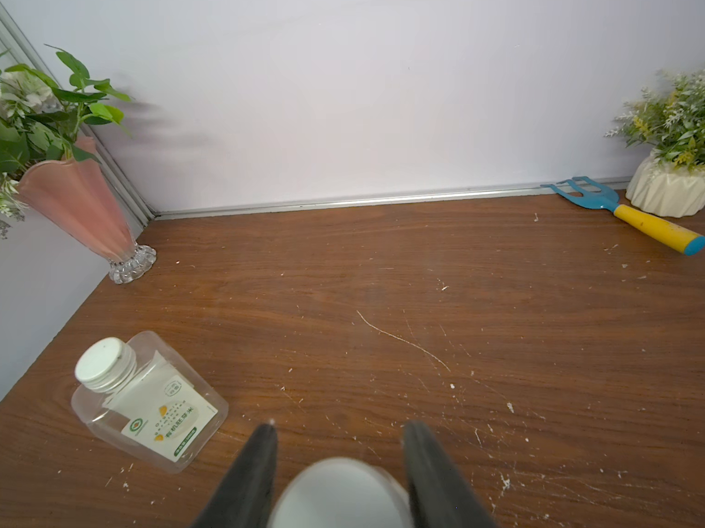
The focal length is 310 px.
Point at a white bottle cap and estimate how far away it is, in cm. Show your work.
Location: (107, 362)
Opposite edges: (90, 347), (121, 382)
Size in pixels = sqrt((121 - 90)^2 + (382 - 347)^2) = 47 px
Physical size: about 3.9 cm
Distance = focal length * physical size / size in pixels = 310 * 3.9 / 47 = 25.7 cm
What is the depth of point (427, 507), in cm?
7.2
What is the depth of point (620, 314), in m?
0.359
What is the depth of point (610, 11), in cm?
39.8
